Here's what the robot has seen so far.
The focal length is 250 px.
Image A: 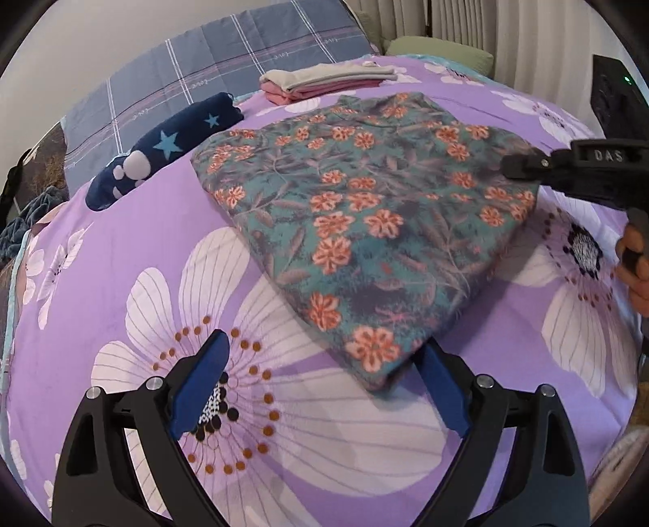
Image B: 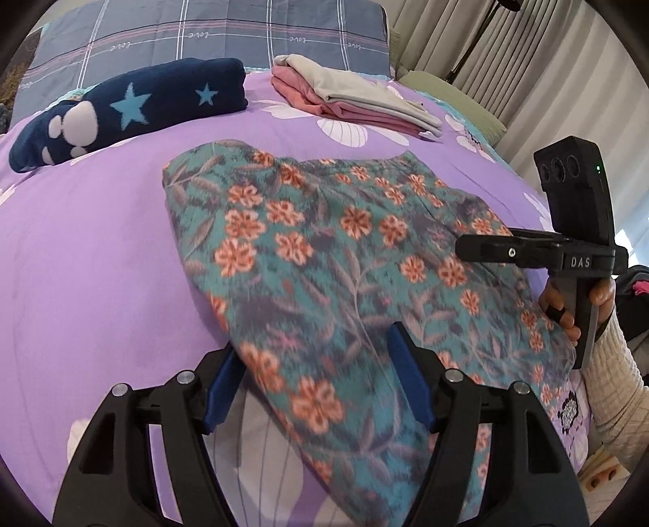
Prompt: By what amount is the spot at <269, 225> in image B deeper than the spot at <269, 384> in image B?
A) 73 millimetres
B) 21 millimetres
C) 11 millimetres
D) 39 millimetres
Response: D)

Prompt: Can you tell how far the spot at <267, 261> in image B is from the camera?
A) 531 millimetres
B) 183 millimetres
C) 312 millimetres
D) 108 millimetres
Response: D)

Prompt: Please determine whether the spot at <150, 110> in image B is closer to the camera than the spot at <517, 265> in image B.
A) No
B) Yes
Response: A)

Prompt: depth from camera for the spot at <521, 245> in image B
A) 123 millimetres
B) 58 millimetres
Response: A)

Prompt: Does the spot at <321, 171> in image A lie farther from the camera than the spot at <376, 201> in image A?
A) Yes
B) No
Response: A)

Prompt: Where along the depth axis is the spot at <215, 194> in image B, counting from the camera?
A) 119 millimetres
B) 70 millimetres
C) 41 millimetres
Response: A)

